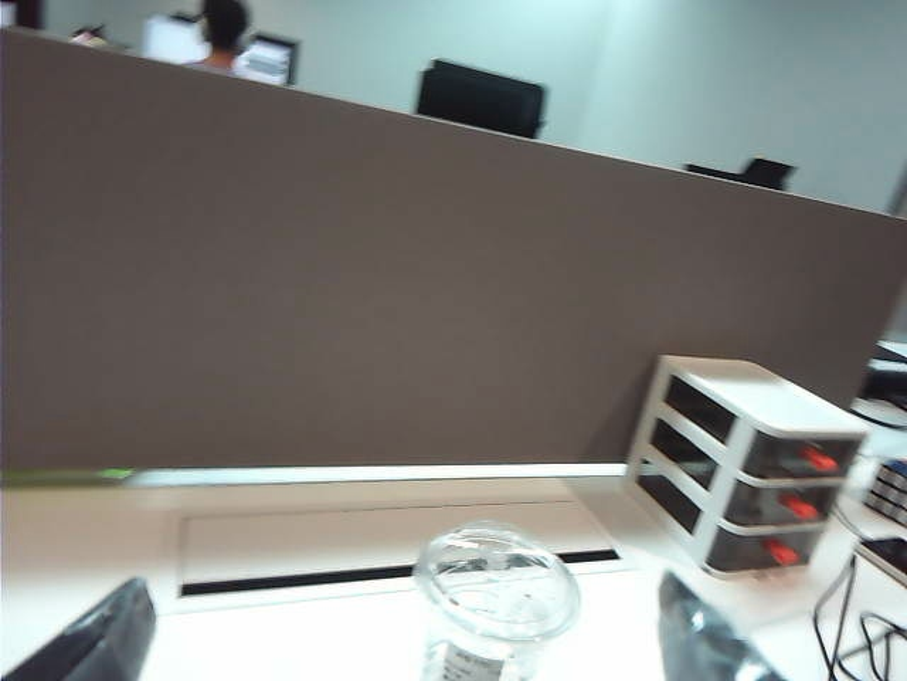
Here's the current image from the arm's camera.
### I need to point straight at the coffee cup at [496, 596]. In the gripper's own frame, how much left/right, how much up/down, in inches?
Right by 1.0 in and down by 8.4 in

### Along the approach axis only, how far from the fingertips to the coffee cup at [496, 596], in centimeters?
About 17.8 cm

